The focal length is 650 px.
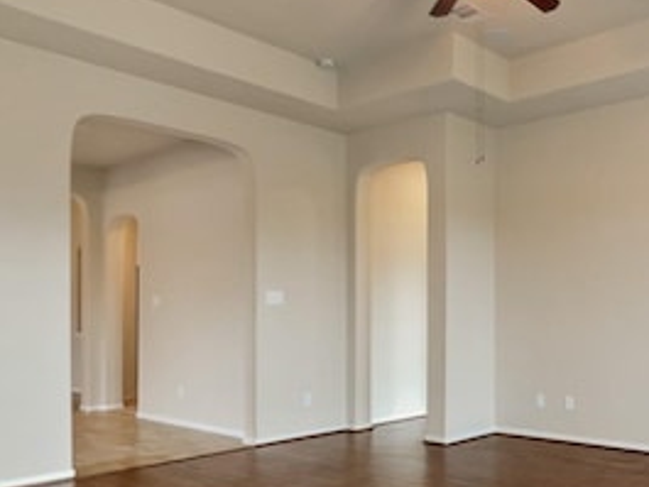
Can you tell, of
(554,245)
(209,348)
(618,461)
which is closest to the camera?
(618,461)

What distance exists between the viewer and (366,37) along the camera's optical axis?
17.4ft

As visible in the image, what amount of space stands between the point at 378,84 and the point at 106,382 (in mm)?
5439

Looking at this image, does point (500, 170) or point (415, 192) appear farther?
point (415, 192)

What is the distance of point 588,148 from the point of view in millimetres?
5497

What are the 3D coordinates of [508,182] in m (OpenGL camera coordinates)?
(1.84, 0.61, -6.24)

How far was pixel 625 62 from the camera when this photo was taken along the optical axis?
4595 mm

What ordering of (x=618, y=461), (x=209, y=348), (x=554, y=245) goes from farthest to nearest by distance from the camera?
1. (x=209, y=348)
2. (x=554, y=245)
3. (x=618, y=461)

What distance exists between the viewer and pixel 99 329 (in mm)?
8963

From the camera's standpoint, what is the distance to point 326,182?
6779 millimetres

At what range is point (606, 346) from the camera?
5.22 meters

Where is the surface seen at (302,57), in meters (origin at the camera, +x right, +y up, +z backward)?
(-0.10, 1.56, -5.88)

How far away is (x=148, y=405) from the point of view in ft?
26.8

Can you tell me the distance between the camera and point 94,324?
353 inches

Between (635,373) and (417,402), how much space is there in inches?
122

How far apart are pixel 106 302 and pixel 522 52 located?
6024 millimetres

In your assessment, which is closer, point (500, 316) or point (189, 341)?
point (500, 316)

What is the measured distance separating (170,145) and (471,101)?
3532mm

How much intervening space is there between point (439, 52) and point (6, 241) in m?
3.31

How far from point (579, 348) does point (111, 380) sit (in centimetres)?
597

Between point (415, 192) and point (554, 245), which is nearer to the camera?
point (554, 245)

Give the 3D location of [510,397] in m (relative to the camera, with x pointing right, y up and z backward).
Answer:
(1.82, -1.52, -6.04)

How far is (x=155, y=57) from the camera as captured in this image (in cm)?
519
